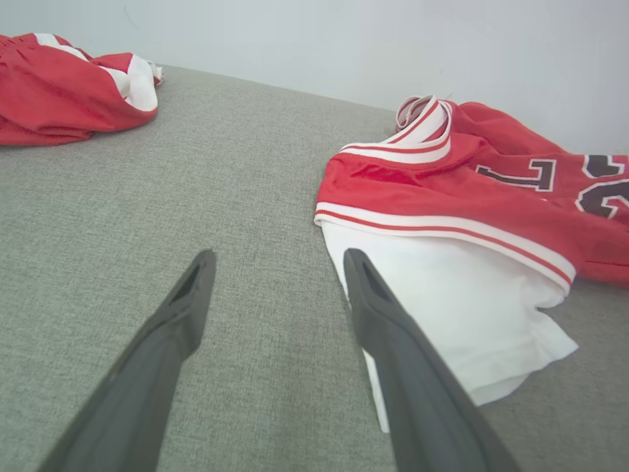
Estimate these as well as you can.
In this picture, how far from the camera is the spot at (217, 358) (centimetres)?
14.3 cm.
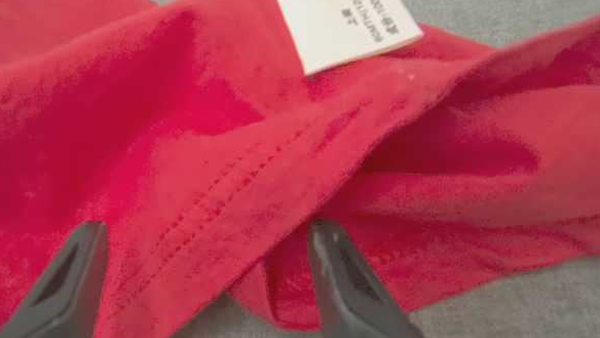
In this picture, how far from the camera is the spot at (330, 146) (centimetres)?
10.5 cm.
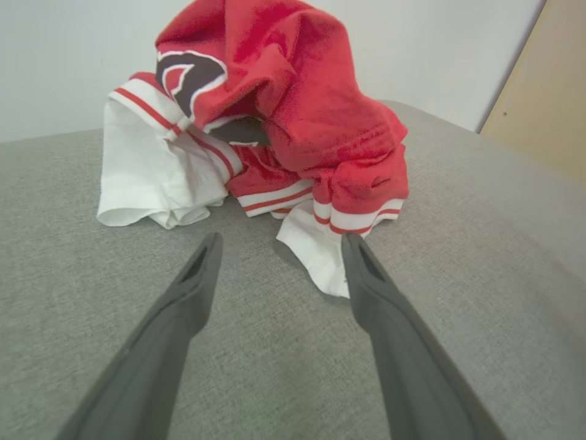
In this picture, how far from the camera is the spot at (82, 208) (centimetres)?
18.3 cm.
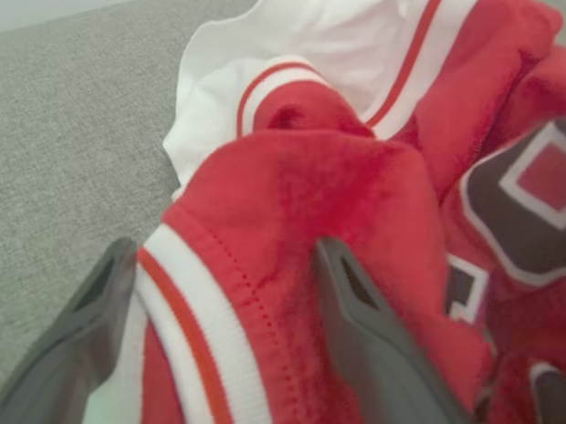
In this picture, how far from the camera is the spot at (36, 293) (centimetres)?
11.5 cm.
